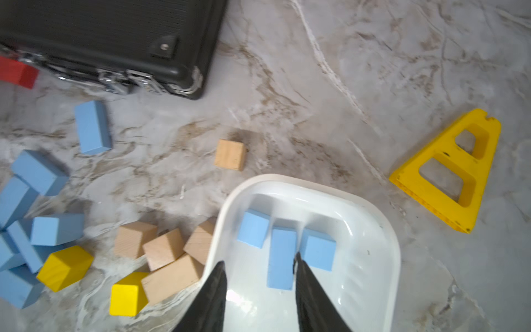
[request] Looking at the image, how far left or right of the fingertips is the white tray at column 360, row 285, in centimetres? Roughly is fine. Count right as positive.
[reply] 10
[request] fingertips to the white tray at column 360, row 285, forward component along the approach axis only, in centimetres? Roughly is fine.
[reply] 6
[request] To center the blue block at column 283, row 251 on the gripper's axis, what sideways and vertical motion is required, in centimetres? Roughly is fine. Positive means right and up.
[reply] 2, -8
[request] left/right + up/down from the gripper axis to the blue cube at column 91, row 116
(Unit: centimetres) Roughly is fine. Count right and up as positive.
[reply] -22, 3
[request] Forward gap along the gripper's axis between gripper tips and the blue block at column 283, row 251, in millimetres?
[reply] 82
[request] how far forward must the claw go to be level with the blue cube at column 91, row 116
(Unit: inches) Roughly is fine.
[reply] 7
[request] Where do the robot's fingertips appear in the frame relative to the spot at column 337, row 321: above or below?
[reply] above
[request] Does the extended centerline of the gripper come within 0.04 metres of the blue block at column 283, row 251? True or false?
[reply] false
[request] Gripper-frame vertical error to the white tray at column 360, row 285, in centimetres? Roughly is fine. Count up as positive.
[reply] -10
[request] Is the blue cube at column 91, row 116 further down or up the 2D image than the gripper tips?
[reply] up
